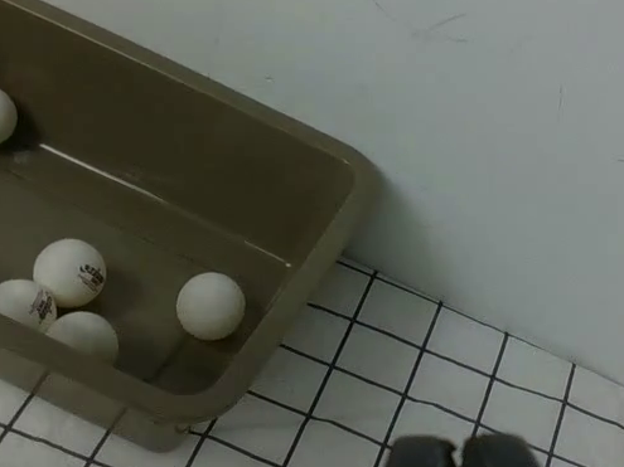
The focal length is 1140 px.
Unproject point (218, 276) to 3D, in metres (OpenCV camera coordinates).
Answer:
(-0.055, 0.026, 0.693)

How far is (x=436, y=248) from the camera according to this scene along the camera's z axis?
729 millimetres

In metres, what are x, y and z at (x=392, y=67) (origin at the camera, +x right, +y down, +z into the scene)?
(0.046, -0.096, 0.653)

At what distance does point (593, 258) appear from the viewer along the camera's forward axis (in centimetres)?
67.8

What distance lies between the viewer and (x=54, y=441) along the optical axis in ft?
2.08

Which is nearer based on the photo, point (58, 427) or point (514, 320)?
point (58, 427)

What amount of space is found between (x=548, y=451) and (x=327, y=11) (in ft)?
0.97

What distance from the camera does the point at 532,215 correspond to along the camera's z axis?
0.68 m

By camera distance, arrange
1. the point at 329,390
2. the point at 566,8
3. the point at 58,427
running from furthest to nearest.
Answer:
the point at 329,390 > the point at 58,427 > the point at 566,8

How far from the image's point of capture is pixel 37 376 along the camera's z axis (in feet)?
2.05

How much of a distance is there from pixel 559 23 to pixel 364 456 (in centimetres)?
27.1

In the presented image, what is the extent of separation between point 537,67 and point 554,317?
7.32 inches

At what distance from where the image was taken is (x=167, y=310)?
2.327ft

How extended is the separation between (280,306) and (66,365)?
11.4 centimetres

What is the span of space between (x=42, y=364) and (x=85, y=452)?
0.09 m

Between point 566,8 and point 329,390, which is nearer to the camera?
point 566,8

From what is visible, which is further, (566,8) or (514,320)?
(514,320)

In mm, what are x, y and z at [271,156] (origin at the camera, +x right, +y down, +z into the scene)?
(-25, -48, 714)

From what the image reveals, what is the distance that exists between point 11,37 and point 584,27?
1.195ft

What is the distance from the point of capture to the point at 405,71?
25.66 inches

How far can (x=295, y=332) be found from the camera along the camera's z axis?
0.72 m

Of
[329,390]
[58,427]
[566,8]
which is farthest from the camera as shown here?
[329,390]

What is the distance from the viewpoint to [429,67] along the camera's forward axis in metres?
0.64
